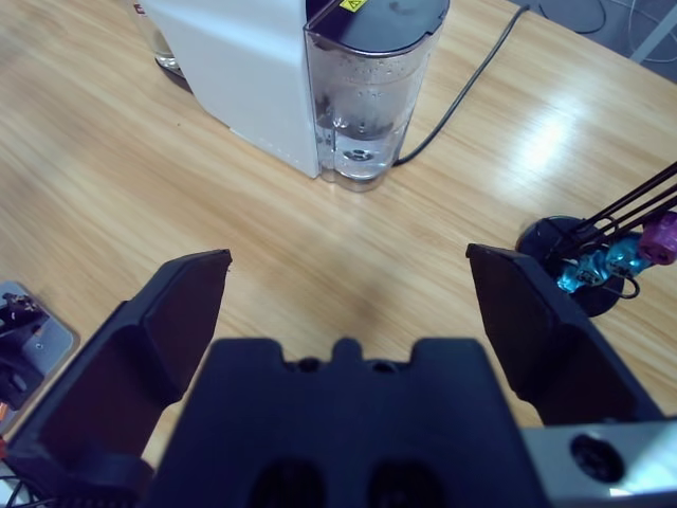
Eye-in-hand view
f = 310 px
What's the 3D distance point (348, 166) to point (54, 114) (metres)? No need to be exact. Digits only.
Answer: 0.39
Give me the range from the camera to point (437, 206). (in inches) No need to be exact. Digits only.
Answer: 14
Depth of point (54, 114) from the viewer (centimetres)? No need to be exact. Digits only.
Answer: 38
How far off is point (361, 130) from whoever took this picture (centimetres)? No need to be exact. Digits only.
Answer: 27
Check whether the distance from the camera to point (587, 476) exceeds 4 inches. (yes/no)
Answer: No.
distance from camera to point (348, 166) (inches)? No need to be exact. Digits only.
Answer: 12
